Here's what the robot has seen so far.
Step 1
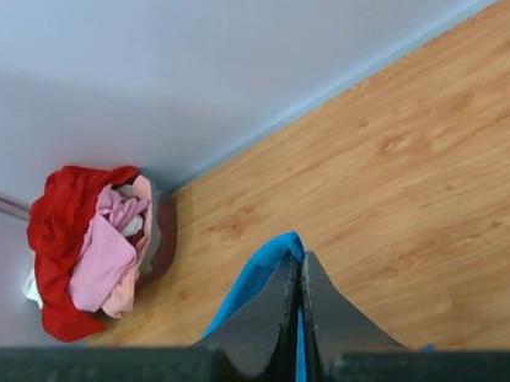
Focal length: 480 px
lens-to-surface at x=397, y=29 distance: 29.3 in
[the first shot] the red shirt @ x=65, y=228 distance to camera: 34.8 in
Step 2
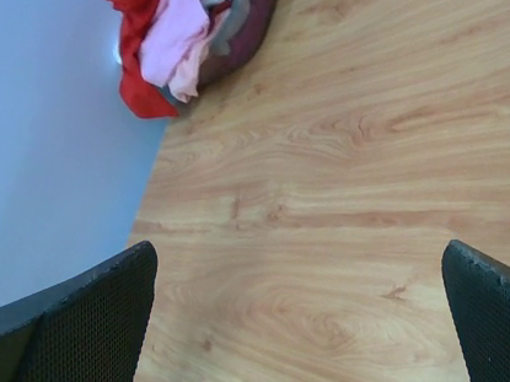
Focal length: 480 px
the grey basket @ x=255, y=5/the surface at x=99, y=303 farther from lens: the grey basket @ x=255, y=5
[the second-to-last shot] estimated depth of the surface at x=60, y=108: 34.0 in
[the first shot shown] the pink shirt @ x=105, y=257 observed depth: 34.1 in
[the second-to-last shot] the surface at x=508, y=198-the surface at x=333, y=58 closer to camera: the surface at x=508, y=198
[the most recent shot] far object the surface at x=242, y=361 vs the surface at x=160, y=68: the surface at x=160, y=68
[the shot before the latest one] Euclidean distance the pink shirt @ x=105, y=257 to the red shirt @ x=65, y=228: 3.6 in
